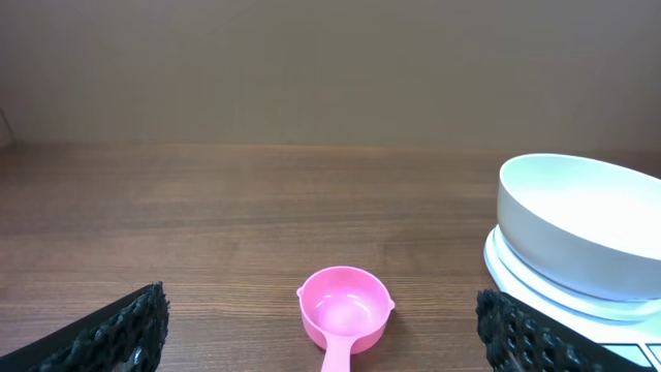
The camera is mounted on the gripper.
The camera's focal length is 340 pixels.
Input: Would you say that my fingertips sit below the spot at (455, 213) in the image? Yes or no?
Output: Yes.
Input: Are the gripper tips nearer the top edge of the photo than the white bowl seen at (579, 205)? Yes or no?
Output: No.
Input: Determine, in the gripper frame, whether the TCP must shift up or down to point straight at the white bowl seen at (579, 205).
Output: To aim directly at the white bowl seen at (579, 205), the end effector must shift, in its own frame, down.
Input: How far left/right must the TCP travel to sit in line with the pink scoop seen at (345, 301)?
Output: Measured left/right from the fingertips, the pink scoop seen at (345, 301) sits 13 mm right.
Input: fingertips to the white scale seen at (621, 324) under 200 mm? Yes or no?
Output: No
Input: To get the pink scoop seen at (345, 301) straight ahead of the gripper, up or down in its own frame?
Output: For pointing at the pink scoop seen at (345, 301), the required vertical shift in the end effector's frame is down.
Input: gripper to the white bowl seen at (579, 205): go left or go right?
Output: To grasp the white bowl seen at (579, 205), the jaws have to slide right.
